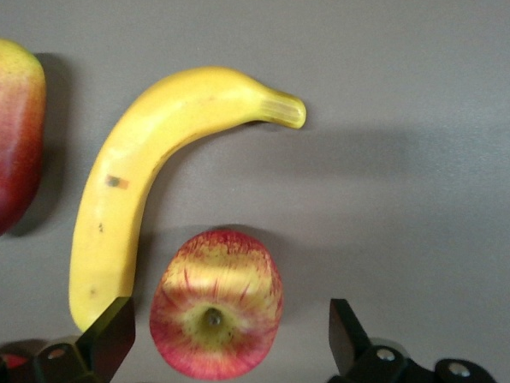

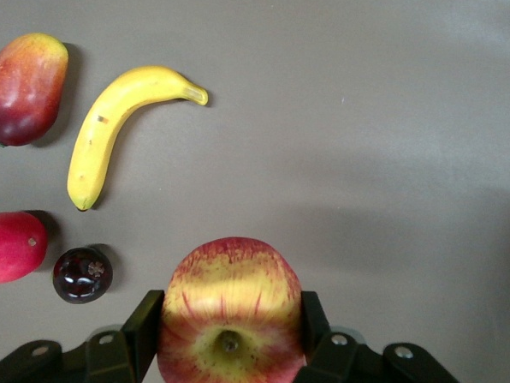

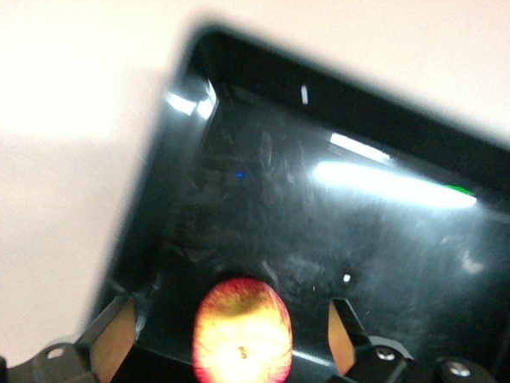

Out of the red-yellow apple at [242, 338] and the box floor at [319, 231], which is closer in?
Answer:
The red-yellow apple.
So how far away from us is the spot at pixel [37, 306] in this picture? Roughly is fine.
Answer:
10 inches.
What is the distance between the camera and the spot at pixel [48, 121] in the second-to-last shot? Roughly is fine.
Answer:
14 inches.
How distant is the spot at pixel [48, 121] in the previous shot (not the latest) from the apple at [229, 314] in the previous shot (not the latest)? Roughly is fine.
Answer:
13 inches.
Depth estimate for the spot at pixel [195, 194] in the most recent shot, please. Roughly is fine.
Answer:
10 inches.
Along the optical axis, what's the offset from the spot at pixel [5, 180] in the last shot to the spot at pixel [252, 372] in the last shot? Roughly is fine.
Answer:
-2 inches.
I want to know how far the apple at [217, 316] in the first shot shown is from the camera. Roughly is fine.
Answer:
6 inches.
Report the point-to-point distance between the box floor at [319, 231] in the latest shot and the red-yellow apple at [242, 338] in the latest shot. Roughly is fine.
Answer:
4 inches.
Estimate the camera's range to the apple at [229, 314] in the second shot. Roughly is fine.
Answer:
5 inches.
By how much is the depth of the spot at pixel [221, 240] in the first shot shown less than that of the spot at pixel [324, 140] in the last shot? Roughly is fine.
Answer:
3 inches.
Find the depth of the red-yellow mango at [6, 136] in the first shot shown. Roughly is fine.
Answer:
7 inches.
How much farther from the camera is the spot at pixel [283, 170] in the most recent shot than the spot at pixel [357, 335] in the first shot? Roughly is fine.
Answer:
6 inches.
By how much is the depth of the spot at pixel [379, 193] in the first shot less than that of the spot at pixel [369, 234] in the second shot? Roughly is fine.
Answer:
7 inches.
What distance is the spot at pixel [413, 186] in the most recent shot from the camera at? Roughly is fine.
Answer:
11 inches.
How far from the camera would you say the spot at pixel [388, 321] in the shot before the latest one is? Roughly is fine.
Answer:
16 inches.
